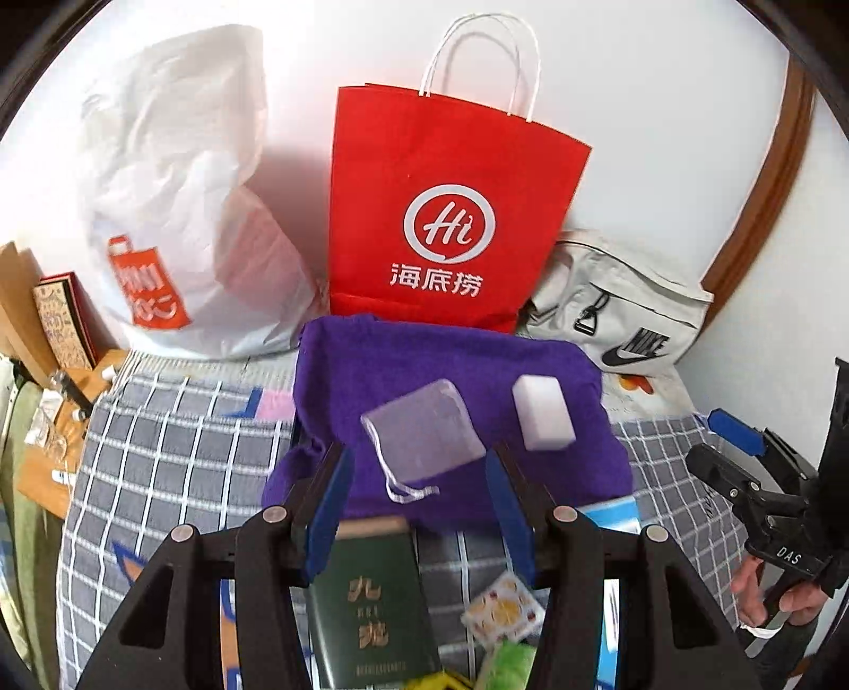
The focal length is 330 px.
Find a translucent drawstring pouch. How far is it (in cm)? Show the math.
Pixel: (425, 430)
Endpoints: (402, 396), (438, 475)
Span in pixels = √((438 − 402)² + (475 − 396)²) = 87 px
Real span ≈ 8.6 cm
Distance from the camera = focal length × real span / span in pixels = 330 × 8.6 / 87 = 32.6 cm
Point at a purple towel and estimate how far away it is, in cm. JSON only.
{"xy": [435, 367], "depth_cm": 36.8}
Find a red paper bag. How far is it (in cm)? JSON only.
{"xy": [451, 213], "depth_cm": 27.2}
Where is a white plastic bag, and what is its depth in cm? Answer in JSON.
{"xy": [175, 213], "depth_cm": 16.2}
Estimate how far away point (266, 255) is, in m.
0.258
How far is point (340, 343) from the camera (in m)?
0.344
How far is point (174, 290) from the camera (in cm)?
20.6
